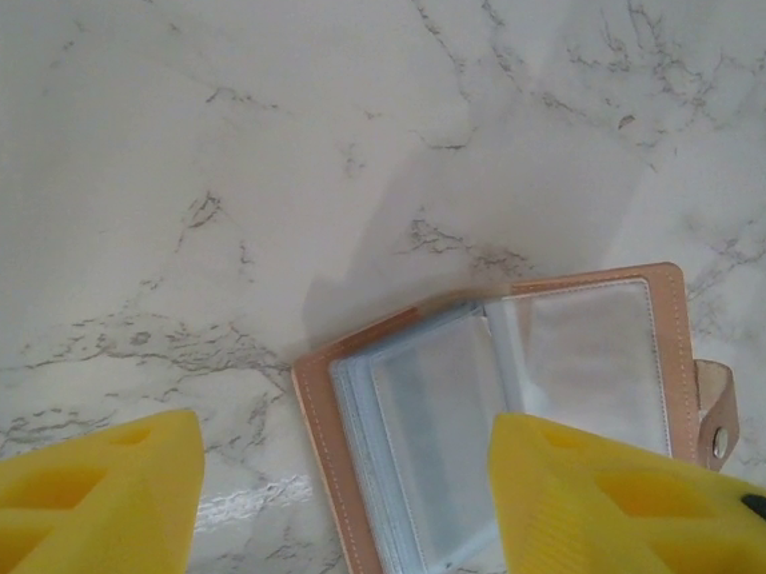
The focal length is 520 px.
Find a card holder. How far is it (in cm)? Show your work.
Location: (587, 351)
Opposite edges: (324, 482), (689, 338)
Size in pixels = √((689 − 324)² + (482 − 338)²) = 392 px
True size ≈ 14.2 cm
Depth = focal length × true size / size in pixels = 520 × 14.2 / 392 = 18.8 cm
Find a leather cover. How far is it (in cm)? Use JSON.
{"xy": [697, 386], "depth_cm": 19.2}
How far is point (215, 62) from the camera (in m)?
0.167
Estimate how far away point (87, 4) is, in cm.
14.8
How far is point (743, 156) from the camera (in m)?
0.330
